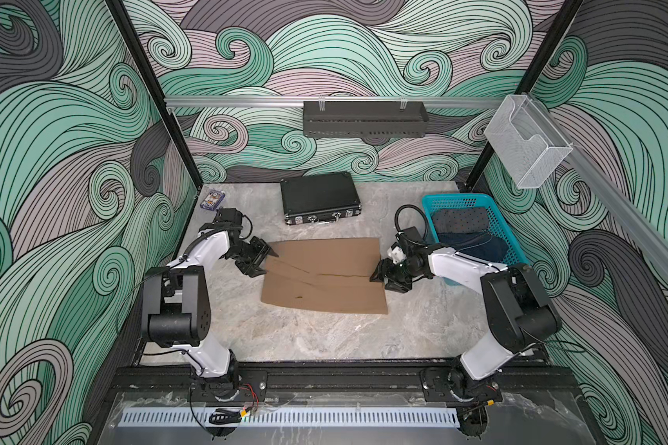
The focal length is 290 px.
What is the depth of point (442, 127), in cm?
106.9
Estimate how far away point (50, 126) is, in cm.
59.2
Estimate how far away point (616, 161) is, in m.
0.660
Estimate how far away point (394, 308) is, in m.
0.892
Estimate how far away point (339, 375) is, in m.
0.776
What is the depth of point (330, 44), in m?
0.849
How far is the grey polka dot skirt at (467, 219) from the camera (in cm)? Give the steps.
Physical size ≈ 15.1 cm
Edges: (446, 219), (488, 219)
Size in pixels = 488 - 446 = 42 px
Distance from the camera = focal length * physical size / size in pixels = 290 * 15.1 / 42 = 104.3 cm
